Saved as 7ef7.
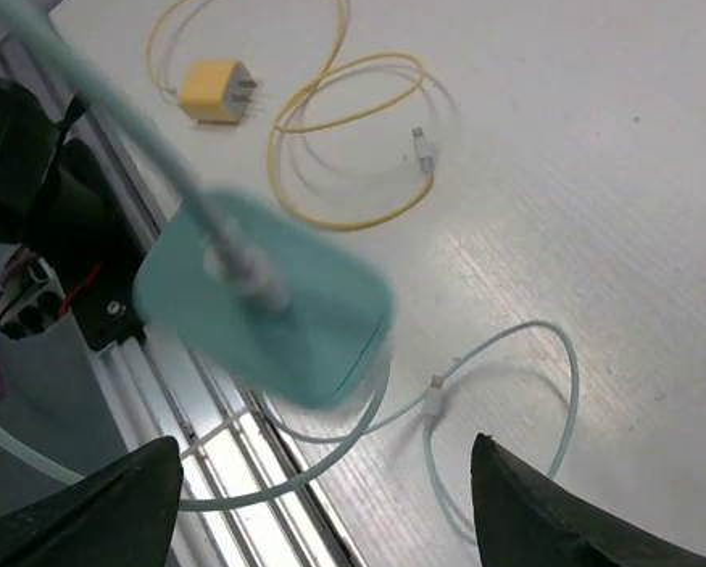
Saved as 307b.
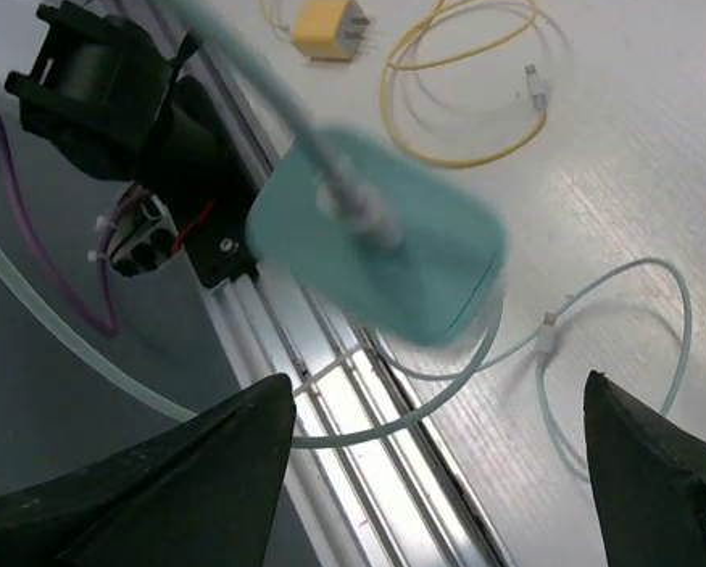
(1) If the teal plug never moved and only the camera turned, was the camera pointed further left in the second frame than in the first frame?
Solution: yes
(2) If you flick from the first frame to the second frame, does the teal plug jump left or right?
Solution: right
